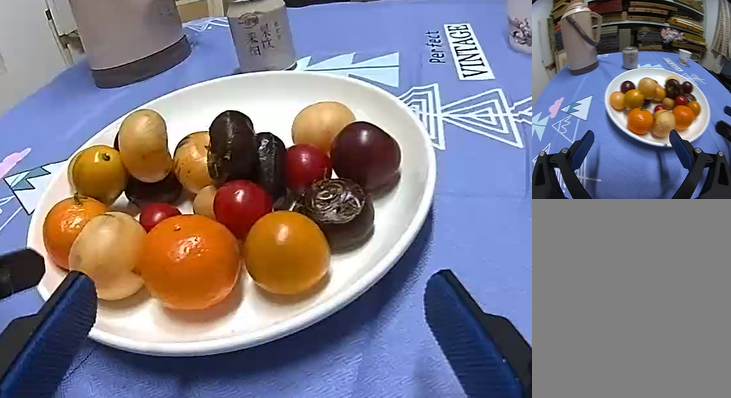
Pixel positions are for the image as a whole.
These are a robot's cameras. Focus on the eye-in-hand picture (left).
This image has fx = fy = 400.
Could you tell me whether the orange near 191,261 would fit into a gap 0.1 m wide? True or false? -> true
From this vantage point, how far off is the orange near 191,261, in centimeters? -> 16.8 cm, roughly.
